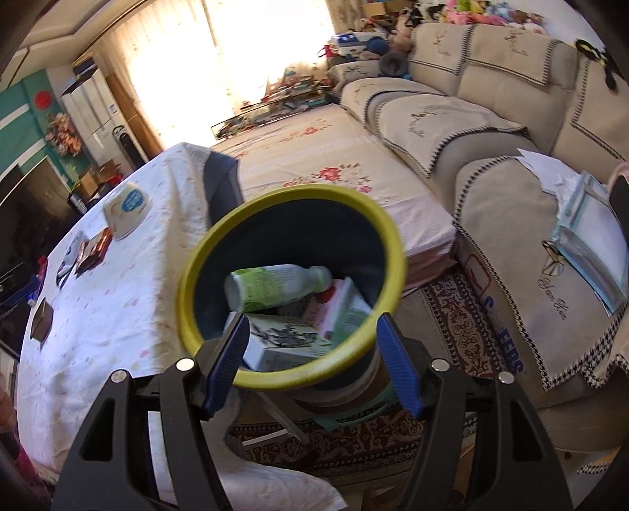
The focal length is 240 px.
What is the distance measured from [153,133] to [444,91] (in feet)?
9.54

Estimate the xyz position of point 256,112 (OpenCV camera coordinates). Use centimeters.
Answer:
(-56.7, -148.6, 210.8)

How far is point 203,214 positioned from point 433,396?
372mm

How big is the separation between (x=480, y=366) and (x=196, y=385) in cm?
87.3

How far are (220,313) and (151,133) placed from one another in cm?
295.3

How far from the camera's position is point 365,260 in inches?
11.20

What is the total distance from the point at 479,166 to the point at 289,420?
0.92 m

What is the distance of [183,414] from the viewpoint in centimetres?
4.8

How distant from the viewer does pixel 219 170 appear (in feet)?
1.56

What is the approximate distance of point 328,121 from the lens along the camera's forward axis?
1.67m

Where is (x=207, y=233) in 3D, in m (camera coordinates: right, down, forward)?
(-0.128, -0.029, 0.276)

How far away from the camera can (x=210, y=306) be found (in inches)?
10.30

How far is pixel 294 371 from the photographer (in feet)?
0.50

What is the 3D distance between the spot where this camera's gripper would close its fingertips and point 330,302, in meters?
0.22

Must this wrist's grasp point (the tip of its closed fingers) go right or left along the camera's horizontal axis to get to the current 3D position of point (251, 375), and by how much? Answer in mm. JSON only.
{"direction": "left", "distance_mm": 45}

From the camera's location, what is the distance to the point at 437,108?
77.9 centimetres

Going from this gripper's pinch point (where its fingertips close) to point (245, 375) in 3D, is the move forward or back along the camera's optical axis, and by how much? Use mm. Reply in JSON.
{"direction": "forward", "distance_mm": 27}

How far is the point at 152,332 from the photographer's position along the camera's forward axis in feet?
0.50

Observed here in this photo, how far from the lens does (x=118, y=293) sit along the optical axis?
0.19m

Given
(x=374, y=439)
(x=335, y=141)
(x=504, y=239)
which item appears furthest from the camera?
(x=335, y=141)

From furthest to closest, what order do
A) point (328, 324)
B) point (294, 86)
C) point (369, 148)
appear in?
point (294, 86), point (369, 148), point (328, 324)

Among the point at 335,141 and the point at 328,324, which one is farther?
the point at 335,141

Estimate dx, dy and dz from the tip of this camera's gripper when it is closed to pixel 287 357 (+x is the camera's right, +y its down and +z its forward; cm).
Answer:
(-2.6, 6.4, 9.8)

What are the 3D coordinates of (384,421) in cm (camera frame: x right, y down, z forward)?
(22.4, 51.1, 60.0)

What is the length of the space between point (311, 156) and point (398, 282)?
1315 millimetres

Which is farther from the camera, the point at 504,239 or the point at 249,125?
the point at 249,125
